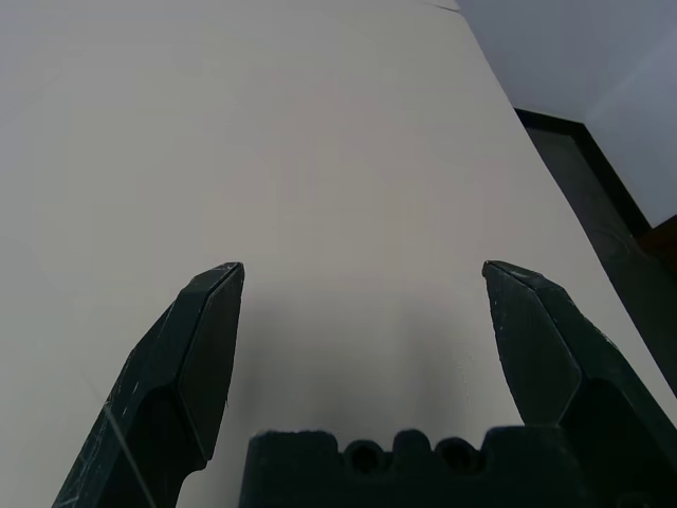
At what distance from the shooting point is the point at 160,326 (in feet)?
0.29

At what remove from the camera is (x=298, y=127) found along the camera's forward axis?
0.23 metres

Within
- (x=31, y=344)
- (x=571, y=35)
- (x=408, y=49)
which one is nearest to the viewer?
(x=31, y=344)

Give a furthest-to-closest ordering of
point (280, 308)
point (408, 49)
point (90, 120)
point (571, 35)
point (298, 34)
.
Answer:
point (571, 35)
point (408, 49)
point (298, 34)
point (90, 120)
point (280, 308)

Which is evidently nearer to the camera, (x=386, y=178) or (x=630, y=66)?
(x=386, y=178)

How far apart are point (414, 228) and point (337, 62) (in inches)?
5.35

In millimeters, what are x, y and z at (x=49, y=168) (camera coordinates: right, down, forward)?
(-115, -35, 167)

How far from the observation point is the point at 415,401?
0.16 metres

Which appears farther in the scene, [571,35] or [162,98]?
[571,35]

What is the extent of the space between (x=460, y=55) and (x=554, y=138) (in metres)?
1.90

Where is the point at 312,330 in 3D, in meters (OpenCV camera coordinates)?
(-0.008, 0.030, 0.163)

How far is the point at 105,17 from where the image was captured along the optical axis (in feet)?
0.75

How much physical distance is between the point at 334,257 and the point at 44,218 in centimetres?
11.4

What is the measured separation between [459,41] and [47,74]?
309 mm

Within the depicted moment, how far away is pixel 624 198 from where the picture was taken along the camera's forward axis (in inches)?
69.08

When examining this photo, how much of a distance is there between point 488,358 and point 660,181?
6.342ft

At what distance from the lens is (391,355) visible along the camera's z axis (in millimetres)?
168

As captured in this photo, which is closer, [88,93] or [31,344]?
[31,344]

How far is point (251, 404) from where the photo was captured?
14.2cm

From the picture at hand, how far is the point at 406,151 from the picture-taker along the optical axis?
0.808 ft

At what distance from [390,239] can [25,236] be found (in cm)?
14.9

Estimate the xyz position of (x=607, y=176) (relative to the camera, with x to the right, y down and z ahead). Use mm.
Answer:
(1214, -345, 1829)

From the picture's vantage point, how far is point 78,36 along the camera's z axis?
0.21 m
